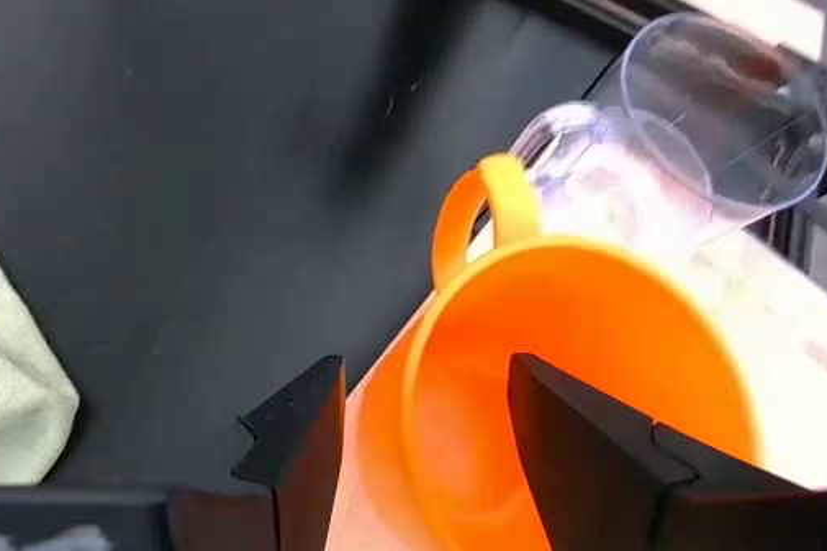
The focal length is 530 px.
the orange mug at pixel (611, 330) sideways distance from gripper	right: 5.6 centimeters
